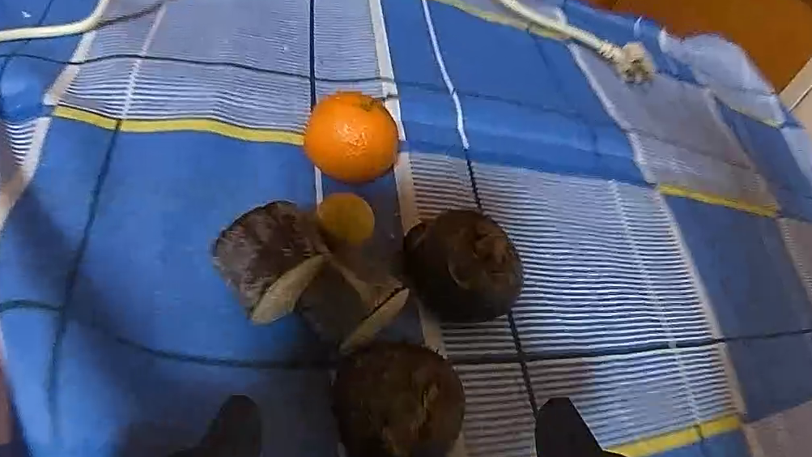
- estimated width of the orange near [349, 138]: 4.0 centimeters.
- camera depth of the orange near [349, 138]: 19.6 centimeters.
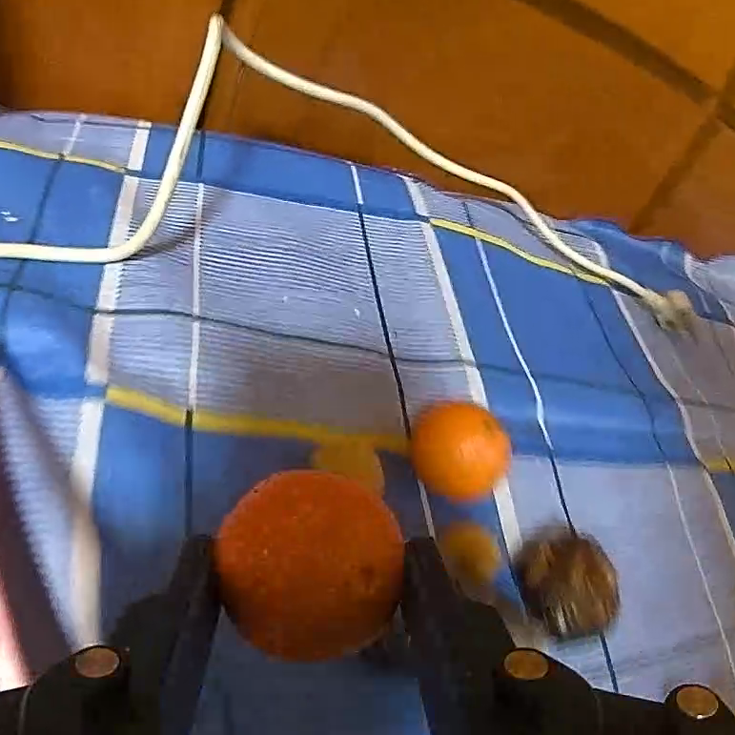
- estimated width of the large orange near [458, 448]: 4.0 centimeters.
- camera depth of the large orange near [458, 448]: 21.5 centimeters.
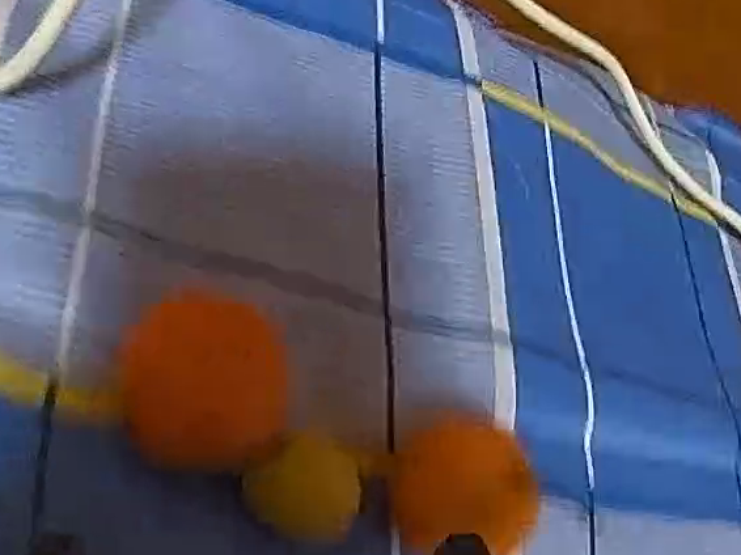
- camera depth of the large orange near [203, 360]: 16.6 centimeters.
